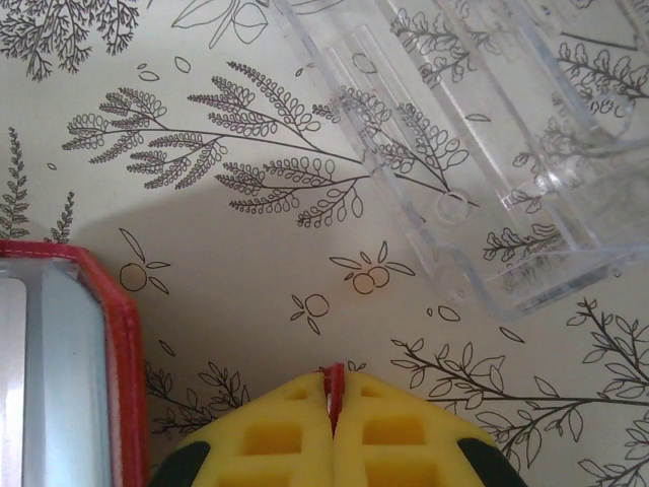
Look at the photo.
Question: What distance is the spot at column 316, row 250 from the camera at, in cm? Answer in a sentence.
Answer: In camera coordinates, the spot at column 316, row 250 has a depth of 9.6 centimetres.

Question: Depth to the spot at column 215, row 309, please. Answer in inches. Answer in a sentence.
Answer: The depth of the spot at column 215, row 309 is 4.0 inches.

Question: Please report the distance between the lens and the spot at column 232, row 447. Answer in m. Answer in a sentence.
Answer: Measured from the camera, the spot at column 232, row 447 is 0.063 metres away.

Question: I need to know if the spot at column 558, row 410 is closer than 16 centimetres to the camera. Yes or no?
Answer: Yes.

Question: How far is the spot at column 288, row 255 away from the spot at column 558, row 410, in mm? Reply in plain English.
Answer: Straight-line distance, the spot at column 288, row 255 to the spot at column 558, row 410: 70 millimetres.

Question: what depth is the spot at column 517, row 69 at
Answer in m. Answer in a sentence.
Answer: Looking through the camera, the spot at column 517, row 69 is about 0.085 metres away.

